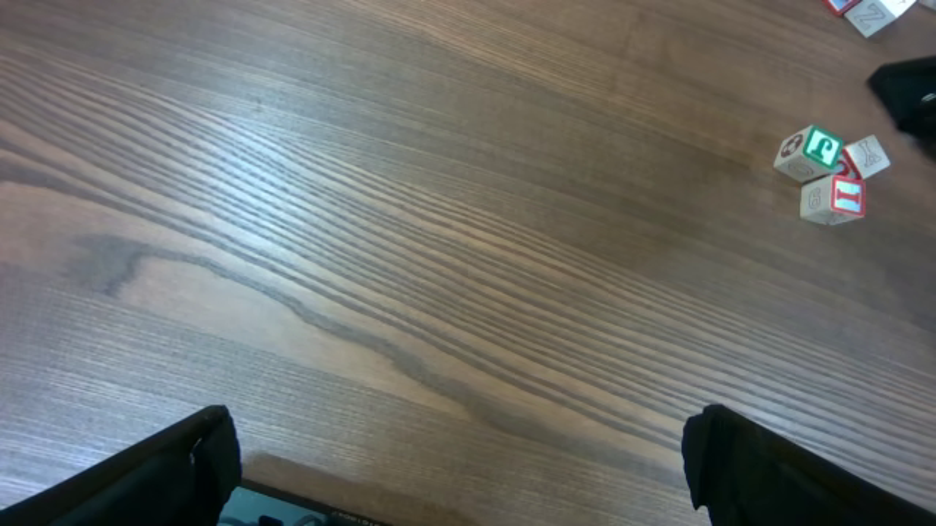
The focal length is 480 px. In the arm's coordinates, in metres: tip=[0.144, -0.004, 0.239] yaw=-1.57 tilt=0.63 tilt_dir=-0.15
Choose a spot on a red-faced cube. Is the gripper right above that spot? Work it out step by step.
Red-faced cube: at (834, 197)
Going straight down, the gripper lands at: (430, 369)
Offset right in the image ≈ 0.305 m
Offset up in the image ≈ 0.130 m
Image right, in the arm's axes = (cos(yaw), sin(yaw)) = (cos(-1.57), sin(-1.57)) = (0.001, -1.000)
Image up, in the arm's axes = (-sin(yaw), cos(yaw)) = (1.000, 0.001)
Move = offset right × image right + offset up × image up = 0.305 × (0.001, -1.000) + 0.130 × (1.000, 0.001) = (0.130, -0.305) m
New position = tip + move = (0.144, -0.004) + (0.130, -0.305) = (0.274, -0.309) m
Length of the move = √(0.130² + (-0.305)²) = 0.332 m
Lined up (within 0.02 m)? 0.332 ≥ 0.02, so no
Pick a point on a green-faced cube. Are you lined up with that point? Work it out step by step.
Green-faced cube: at (810, 151)
Going straight down, the gripper lands at: (430, 369)
Offset right in the image ≈ 0.291 m
Offset up in the image ≈ 0.168 m
Image right, in the arm's axes = (cos(yaw), sin(yaw)) = (cos(-1.57), sin(-1.57)) = (0.001, -1.000)
Image up, in the arm's axes = (-sin(yaw), cos(yaw)) = (1.000, 0.001)
Move = offset right × image right + offset up × image up = 0.291 × (0.001, -1.000) + 0.168 × (1.000, 0.001) = (0.168, -0.291) m
New position = tip + move = (0.144, -0.004) + (0.168, -0.291) = (0.312, -0.295) m
Length of the move = √(0.168² + (-0.291)²) = 0.336 m
Lined up (within 0.02 m)? 0.336 ≥ 0.02, so no
